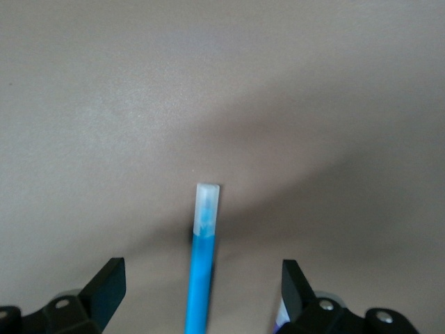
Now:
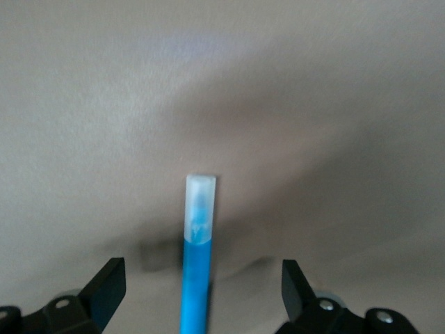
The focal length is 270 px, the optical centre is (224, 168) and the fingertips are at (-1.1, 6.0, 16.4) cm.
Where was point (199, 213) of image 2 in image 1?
[206, 213]
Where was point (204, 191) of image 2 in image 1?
[210, 196]
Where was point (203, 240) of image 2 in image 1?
[208, 234]
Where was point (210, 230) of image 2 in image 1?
[214, 227]
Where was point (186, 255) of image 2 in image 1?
[195, 245]
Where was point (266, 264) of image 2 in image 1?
[264, 251]
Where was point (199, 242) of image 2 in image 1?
[205, 235]
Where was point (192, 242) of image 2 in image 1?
[200, 236]
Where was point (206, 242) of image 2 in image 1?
[210, 236]
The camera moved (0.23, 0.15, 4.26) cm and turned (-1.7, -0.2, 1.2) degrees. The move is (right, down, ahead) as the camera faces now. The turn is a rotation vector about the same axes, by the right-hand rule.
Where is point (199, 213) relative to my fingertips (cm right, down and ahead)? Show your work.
Same point in image 1: (206, 213)
Lens distortion: small
Corrected for the turn = (206, 213) rotated by (1.7, 0.2, -1.2) degrees = (208, 205)
Disparity in x = 208 - 199 = 9 px, too small to triangulate
Depth ~ 14.5 cm
Right of the camera = (x - centre x) * depth / focal length = (199 - 224) * 14.5 / 270 = -1.3 cm
Down from the camera = (y - centre y) * depth / focal length = (213 - 168) * 14.5 / 270 = 2.4 cm
From the fingertips = (right, down, depth) - fingertips = (-1.3, 2.4, 14.5) - (-1.1, 6.0, 16.4) = (-0.2, -3.6, -1.9) cm
Would closing now pinch that exact spot? no
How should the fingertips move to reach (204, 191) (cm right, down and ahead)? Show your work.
Same point in image 1: (210, 196)
Lens distortion: small
Corrected for the turn = (210, 196) rotated by (1.7, 0.2, -1.2) degrees = (211, 188)
Disparity in x = 211 - 204 = 7 px, too small to triangulate
Depth ~ 14.5 cm
Right of the camera = (x - centre x) * depth / focal length = (204 - 224) * 14.5 / 270 = -1.1 cm
Down from the camera = (y - centre y) * depth / focal length = (191 - 168) * 14.5 / 270 = 1.2 cm
From the fingertips = (right, down, depth) - fingertips = (-1.1, 1.2, 14.5) - (-1.1, 6.0, 16.4) = (0.0, -4.8, -1.9) cm
Would closing now pinch that exact spot? no
